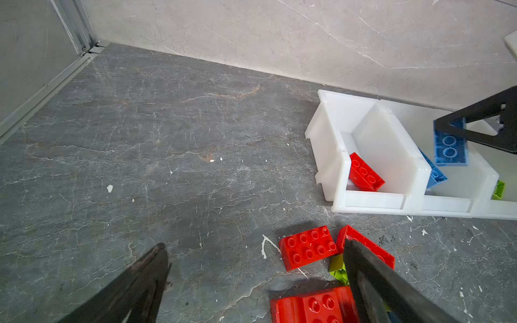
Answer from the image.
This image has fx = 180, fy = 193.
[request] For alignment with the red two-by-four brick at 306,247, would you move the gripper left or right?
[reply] Right.
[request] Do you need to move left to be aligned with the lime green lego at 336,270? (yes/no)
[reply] No.
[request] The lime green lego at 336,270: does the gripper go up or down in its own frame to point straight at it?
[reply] Down.
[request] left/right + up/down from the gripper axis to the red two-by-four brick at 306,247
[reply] Right 5.8 cm / down 10.0 cm.
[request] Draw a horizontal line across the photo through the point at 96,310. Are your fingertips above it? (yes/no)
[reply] Yes.
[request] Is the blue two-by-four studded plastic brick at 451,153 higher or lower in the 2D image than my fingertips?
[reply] Higher.
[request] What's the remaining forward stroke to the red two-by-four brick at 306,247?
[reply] Roughly 8.2 cm.
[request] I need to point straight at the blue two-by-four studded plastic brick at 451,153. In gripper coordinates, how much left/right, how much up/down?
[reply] Right 26.7 cm / down 2.3 cm.
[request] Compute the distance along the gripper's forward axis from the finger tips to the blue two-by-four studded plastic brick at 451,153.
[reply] Roughly 15.7 cm.
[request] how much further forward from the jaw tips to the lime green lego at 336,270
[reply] Roughly 6.7 cm.
